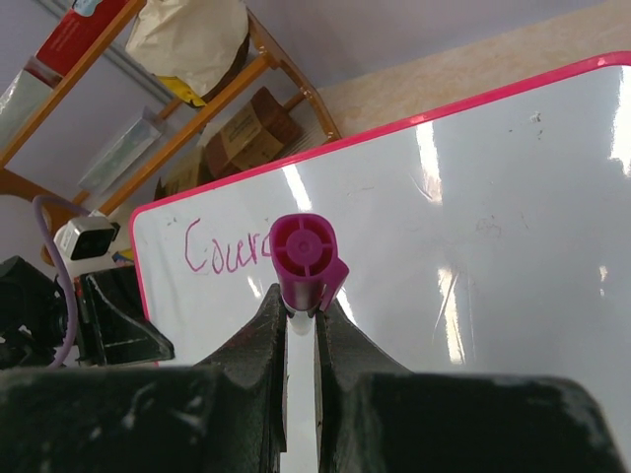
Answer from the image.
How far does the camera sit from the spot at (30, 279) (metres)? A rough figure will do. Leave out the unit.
0.42

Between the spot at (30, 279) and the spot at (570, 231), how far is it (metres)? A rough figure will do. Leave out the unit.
0.50

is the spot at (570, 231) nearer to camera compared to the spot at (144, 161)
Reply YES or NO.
YES

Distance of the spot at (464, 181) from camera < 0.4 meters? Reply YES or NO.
YES

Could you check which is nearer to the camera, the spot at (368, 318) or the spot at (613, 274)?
spot at (613, 274)

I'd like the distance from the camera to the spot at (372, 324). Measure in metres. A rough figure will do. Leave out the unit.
0.25

